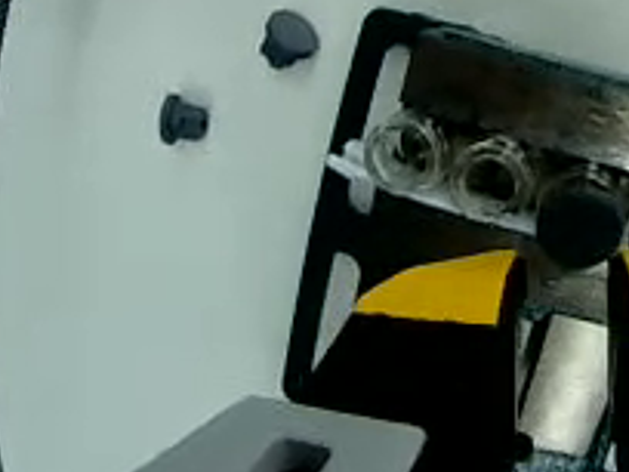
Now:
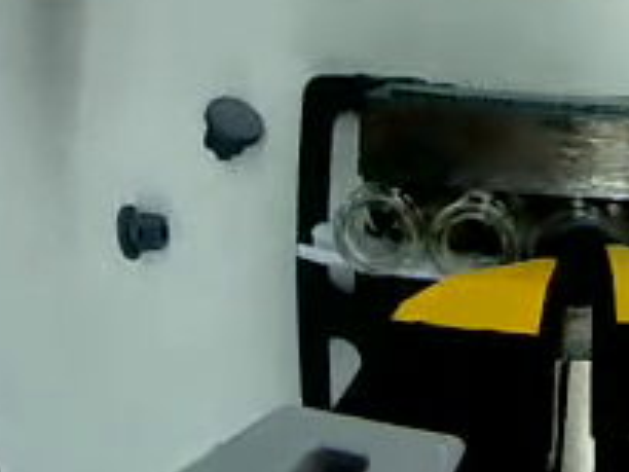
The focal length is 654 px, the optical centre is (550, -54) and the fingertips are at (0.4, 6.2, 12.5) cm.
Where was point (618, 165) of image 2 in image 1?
out of view
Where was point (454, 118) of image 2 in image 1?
[497, 69]
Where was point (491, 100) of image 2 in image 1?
[535, 59]
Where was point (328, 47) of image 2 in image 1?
out of view
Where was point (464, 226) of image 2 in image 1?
[484, 166]
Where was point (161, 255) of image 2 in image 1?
[197, 145]
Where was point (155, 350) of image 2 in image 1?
[175, 232]
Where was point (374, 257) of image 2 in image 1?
[396, 178]
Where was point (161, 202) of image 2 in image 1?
[206, 96]
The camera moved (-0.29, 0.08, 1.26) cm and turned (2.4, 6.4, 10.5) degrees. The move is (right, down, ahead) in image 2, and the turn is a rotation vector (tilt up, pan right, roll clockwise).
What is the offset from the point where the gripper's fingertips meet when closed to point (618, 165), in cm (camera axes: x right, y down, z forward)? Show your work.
In image 1: out of view, so can't triangulate
Depth by eye ~ 14.4 cm
Right of the camera ~ 1.6 cm
Down from the camera ~ 5.0 cm
From the fingertips = (right, down, depth) - fingertips = (1.6, 5.0, 14.4) - (0.4, 6.2, 12.5) = (1.2, -1.2, 1.9) cm
Is that point where the fingertips would close? no
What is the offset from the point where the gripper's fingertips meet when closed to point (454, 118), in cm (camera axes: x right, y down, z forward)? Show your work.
In image 1: (497, 69)
Lens distortion: small
Without the rotation = (497, 69) rotated by (-2.4, -6.4, -10.5) degrees = (449, 114)
Disparity in x = 449 - 454 = -5 px, too small to triangulate
Depth by eye ~ 14.6 cm
Right of the camera ~ -2.2 cm
Down from the camera ~ 4.0 cm
From the fingertips = (right, down, depth) - fingertips = (-2.2, 4.0, 14.6) - (0.4, 6.2, 12.5) = (-2.6, -2.2, 2.1) cm
Is that point where the fingertips would close? no
